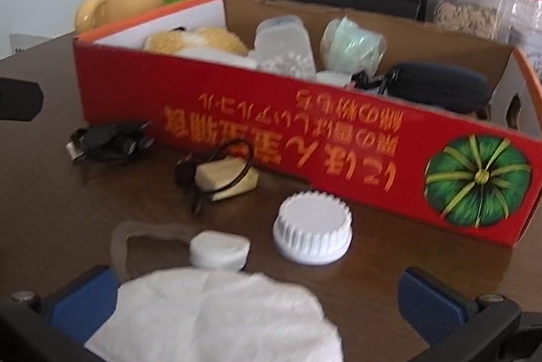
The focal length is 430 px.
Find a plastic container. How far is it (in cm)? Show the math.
Position in the image: (282, 41)
Edges: (256, 55), (310, 45)
Size in pixels = √((310 − 256)² + (55 − 45)²) = 55 px
Real size ≈ 4.2 cm
Distance = focal length × real size ÷ size in pixels = 430 × 4.2 ÷ 55 = 32.8 cm
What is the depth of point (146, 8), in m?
0.507
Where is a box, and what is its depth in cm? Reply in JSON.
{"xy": [395, 156], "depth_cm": 22.6}
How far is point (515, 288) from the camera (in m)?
0.195
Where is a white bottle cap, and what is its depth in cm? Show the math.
Position in the image: (314, 222)
Edges: (273, 228), (351, 228)
Size in pixels = 351 − 273 = 78 px
Real size ≈ 3.9 cm
Distance = focal length × real size ÷ size in pixels = 430 × 3.9 ÷ 78 = 21.5 cm
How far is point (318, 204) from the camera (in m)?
0.228
